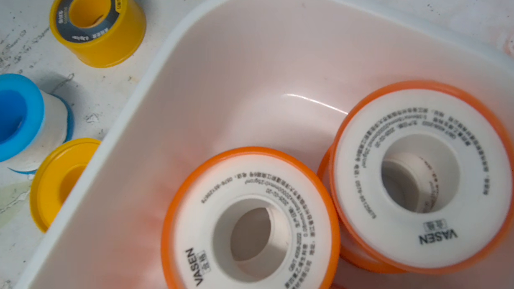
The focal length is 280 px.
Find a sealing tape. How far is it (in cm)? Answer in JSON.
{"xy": [424, 175], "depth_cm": 13.0}
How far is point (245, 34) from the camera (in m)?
0.137
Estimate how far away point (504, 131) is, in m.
0.110
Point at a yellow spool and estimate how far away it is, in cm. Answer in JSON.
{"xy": [62, 168], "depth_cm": 16.8}
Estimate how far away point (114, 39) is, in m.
0.185
